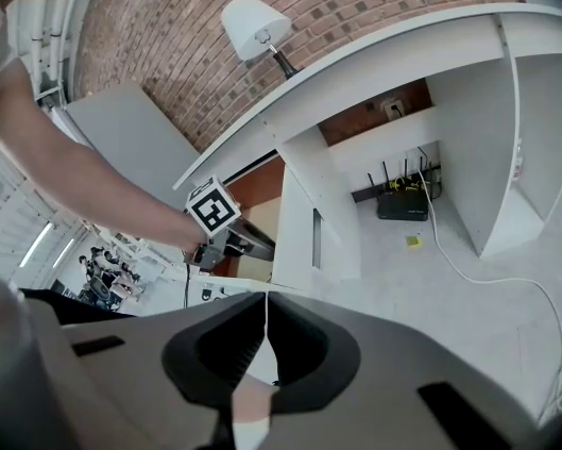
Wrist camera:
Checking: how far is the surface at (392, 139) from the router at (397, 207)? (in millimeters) 345
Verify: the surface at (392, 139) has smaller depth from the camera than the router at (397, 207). Yep
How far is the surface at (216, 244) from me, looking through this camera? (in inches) 9.6
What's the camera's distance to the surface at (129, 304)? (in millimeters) 2826
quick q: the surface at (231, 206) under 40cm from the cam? Yep
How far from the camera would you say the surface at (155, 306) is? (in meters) 1.938
